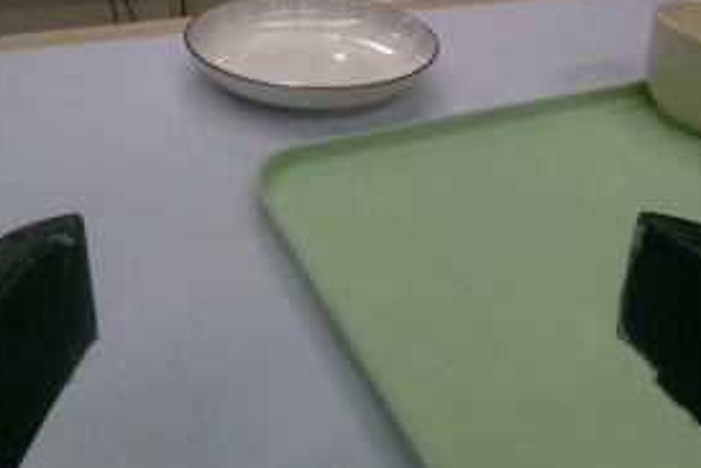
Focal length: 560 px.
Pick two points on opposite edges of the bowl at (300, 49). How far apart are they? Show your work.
Physical size: about 17.2 cm
Edge pixels: (193, 52), (436, 52)
Size in pixels = 436 - 193 = 243 px
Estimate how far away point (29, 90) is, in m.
0.382
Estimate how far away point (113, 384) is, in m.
0.202
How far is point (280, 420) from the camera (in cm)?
19.5
